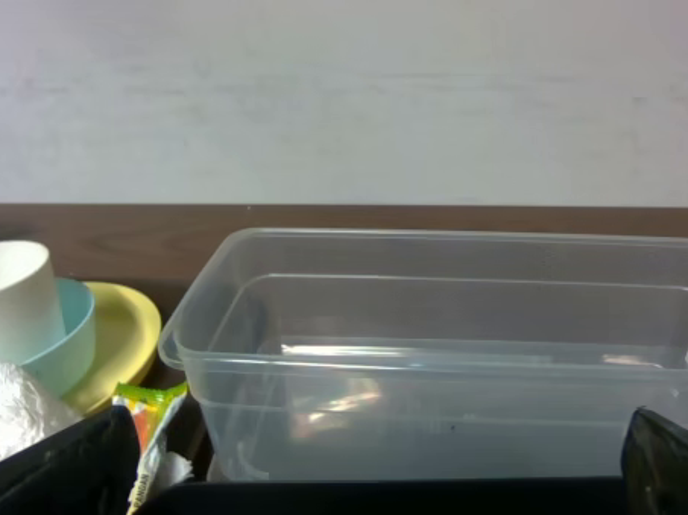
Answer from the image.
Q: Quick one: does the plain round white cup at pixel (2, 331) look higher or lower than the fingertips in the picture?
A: In the picture, the plain round white cup at pixel (2, 331) appears higher than the fingertips.
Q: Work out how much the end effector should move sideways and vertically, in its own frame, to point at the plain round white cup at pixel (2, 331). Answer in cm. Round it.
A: Move 22 cm left and 8 cm down.
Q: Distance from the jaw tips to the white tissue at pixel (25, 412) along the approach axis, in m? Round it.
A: About 0.12 m along the axis.
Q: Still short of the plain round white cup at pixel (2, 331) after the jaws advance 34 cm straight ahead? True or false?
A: False
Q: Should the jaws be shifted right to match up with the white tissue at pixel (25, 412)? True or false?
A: False
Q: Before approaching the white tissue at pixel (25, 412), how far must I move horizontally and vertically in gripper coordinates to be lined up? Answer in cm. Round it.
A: It's 18 cm left and 10 cm down.
